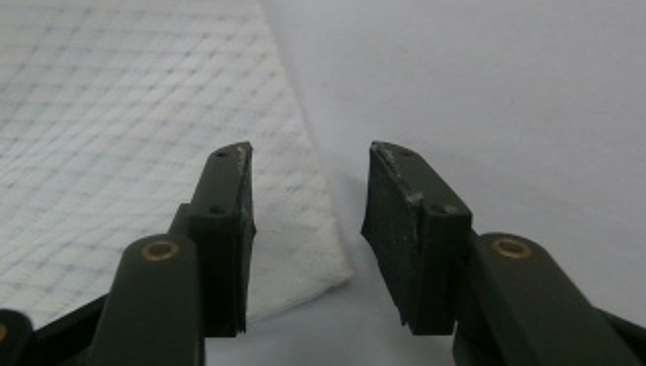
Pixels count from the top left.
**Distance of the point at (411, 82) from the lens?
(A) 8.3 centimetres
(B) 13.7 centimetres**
B

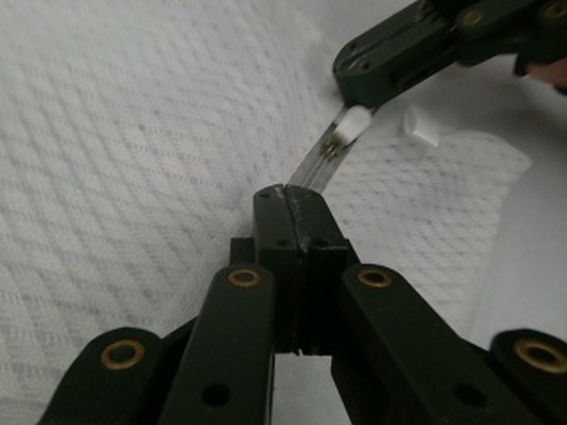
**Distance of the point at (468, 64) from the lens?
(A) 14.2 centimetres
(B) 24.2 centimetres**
A

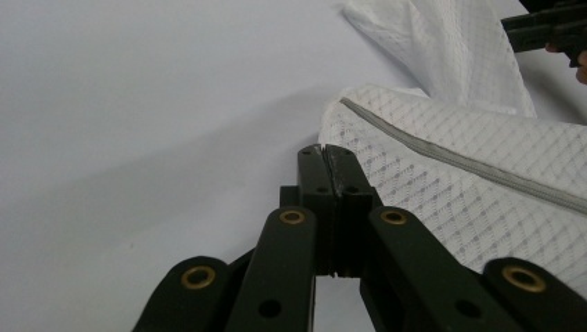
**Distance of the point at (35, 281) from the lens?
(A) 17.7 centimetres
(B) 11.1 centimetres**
B

